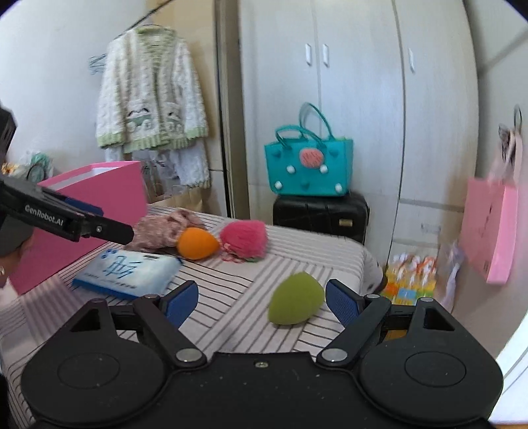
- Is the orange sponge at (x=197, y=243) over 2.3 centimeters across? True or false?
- true
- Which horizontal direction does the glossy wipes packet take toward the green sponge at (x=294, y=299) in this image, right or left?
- right
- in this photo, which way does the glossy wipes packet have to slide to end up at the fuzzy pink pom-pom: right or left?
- right
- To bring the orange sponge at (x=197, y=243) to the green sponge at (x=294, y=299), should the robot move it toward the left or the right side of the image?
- right
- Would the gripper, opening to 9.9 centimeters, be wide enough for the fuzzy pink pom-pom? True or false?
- true
